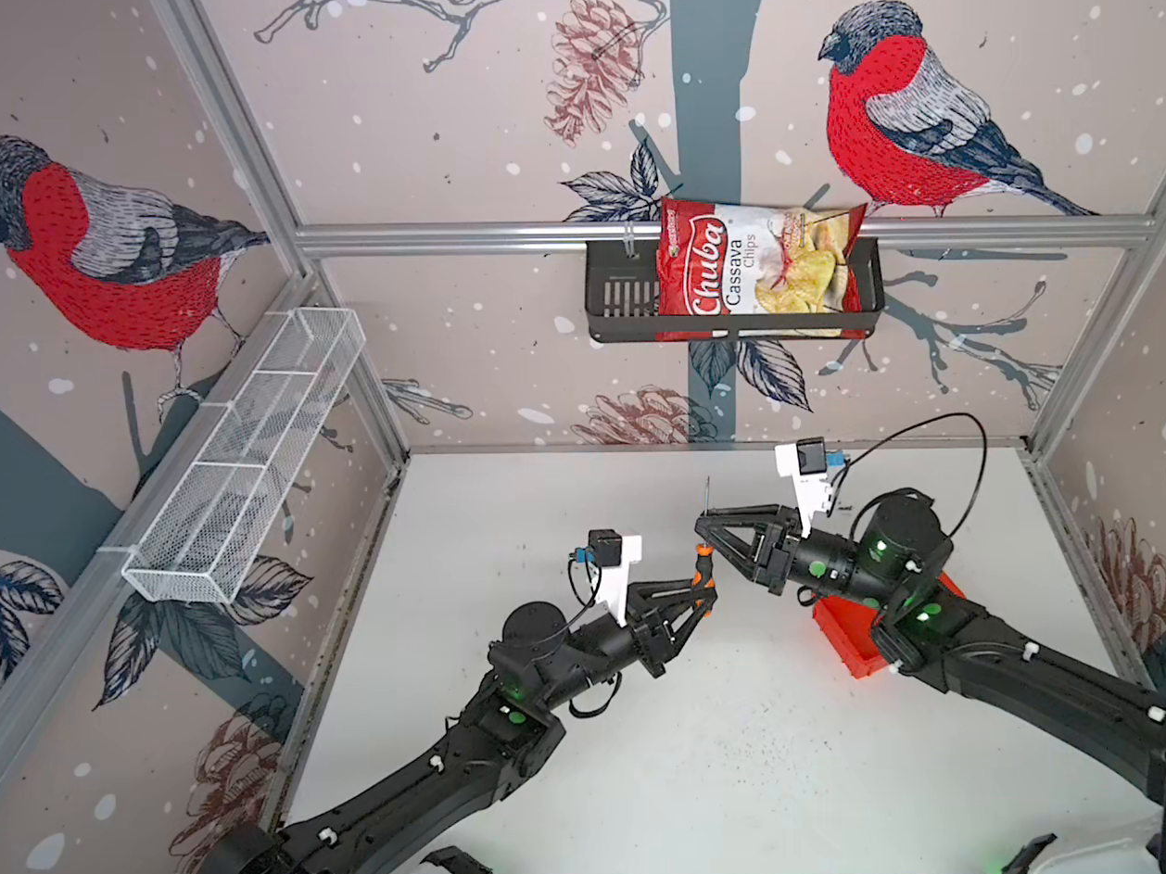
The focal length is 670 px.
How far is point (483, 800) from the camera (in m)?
0.57
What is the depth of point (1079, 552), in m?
1.14
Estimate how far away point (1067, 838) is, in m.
0.65
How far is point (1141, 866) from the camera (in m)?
0.50
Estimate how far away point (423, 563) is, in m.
1.08
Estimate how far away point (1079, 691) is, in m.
0.51
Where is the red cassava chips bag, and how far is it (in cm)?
(744, 260), 88.8 cm
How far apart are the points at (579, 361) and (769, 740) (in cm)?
67.3
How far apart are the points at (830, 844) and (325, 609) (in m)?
0.83
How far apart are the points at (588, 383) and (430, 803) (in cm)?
79.5
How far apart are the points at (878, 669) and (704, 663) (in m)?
0.24
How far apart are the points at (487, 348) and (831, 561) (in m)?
0.75
